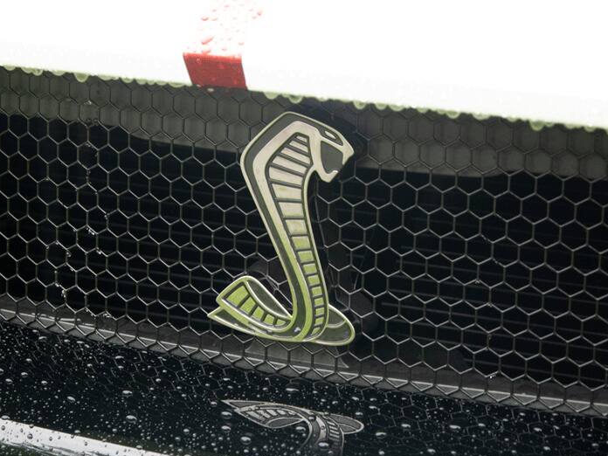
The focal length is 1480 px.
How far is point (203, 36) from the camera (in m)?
0.864
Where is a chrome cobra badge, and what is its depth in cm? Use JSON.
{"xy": [288, 233], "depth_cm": 90.9}
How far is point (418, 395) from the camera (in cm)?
92.9
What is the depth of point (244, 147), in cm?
92.6
